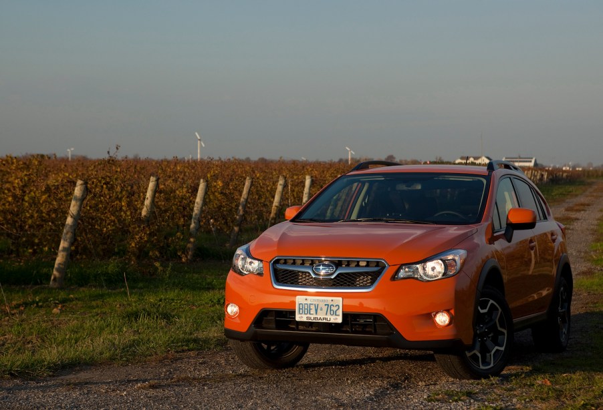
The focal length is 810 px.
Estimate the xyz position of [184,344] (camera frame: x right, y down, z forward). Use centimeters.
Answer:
(-113, 135, 784)

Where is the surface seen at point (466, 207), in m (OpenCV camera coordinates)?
(1.40, 0.02, 6.86)

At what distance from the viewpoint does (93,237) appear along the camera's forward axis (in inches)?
550

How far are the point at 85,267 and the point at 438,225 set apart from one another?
7.94 meters

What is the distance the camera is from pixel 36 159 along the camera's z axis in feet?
48.8

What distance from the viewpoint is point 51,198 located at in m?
14.1

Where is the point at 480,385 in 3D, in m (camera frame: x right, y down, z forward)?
(1.31, 1.33, 5.95)

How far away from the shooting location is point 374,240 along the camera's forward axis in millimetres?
5961

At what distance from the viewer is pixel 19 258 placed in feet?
46.0

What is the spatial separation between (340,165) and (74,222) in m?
25.9

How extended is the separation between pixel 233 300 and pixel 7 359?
2104 millimetres

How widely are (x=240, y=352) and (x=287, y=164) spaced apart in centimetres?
2996

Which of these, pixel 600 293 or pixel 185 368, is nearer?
pixel 185 368

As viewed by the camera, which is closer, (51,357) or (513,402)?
(513,402)

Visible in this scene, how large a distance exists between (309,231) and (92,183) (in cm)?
881

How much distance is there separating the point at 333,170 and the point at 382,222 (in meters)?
25.4

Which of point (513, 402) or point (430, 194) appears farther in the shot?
point (430, 194)

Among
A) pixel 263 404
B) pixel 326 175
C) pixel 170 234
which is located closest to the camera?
pixel 263 404

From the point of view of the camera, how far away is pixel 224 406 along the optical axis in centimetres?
533

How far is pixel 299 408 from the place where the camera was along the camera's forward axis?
17.4 ft

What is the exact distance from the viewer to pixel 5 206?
14039 mm

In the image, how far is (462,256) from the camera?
19.1ft

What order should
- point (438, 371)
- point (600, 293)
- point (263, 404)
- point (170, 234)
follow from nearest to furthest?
point (263, 404), point (438, 371), point (600, 293), point (170, 234)
